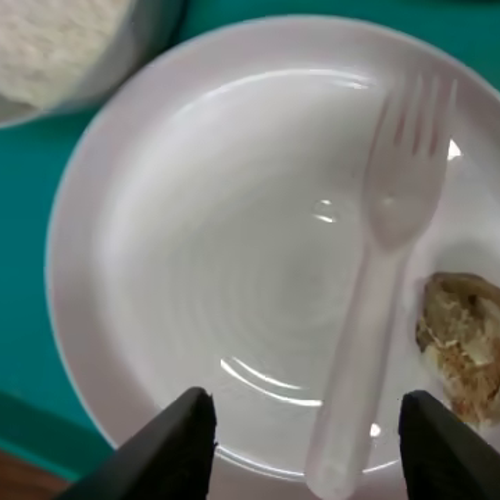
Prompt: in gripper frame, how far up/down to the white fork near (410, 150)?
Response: Up by 3.7 centimeters

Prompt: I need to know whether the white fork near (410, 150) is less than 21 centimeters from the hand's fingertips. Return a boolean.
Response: True

